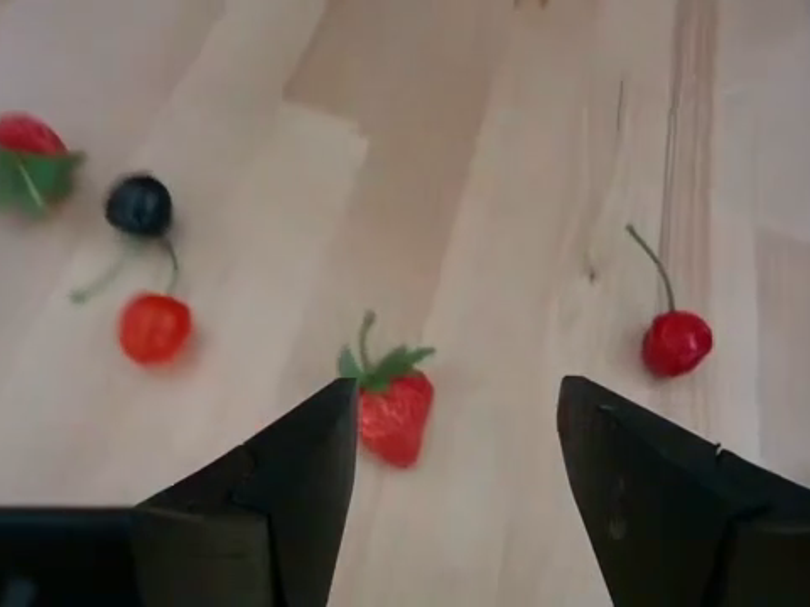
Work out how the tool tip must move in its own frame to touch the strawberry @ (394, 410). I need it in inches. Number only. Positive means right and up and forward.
-0.4, -1.3, 2.2
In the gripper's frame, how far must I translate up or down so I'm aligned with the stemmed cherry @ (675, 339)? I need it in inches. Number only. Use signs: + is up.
-1.1
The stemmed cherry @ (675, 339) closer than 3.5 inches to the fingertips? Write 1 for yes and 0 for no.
0
